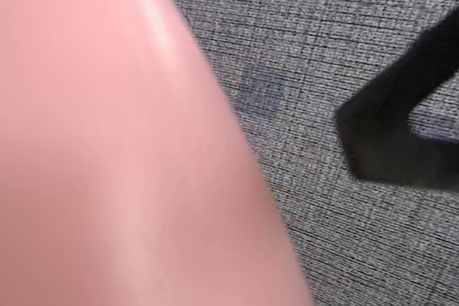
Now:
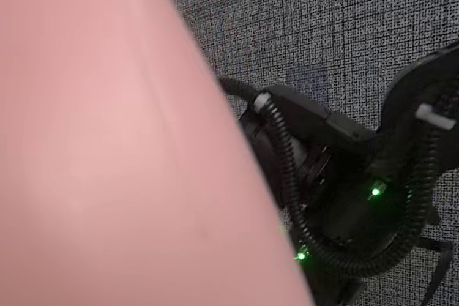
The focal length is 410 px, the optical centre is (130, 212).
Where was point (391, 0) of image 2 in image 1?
[370, 32]
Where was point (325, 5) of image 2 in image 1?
[305, 11]
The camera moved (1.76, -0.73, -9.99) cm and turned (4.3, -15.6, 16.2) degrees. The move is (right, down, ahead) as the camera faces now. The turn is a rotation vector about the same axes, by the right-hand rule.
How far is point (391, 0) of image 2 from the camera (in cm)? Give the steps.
Same point in image 1: (370, 32)
Lens distortion: small, but non-square pixels can throw off triangulation
Depth by eye ≈ 54.0 cm
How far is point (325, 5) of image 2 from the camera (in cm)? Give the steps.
Same point in image 1: (305, 11)
Lens distortion: small, but non-square pixels can throw off triangulation
Depth by eye ≈ 59.5 cm
